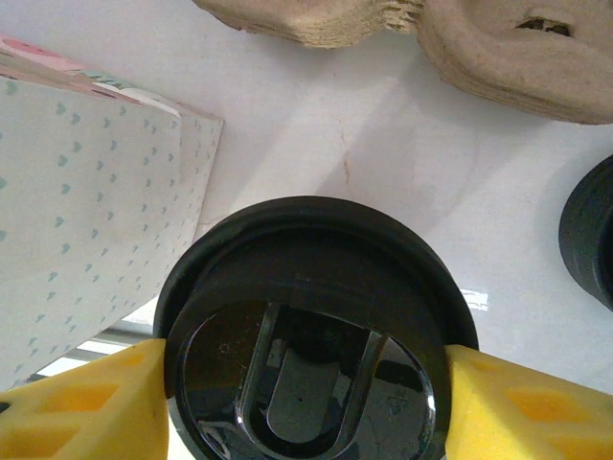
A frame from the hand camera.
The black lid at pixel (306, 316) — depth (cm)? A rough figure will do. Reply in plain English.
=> 8 cm or so.
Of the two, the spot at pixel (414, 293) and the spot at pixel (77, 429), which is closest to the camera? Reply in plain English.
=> The spot at pixel (77, 429), by the look of it.
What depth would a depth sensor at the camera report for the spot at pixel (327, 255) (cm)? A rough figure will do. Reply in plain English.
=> The spot at pixel (327, 255) sits about 8 cm away.
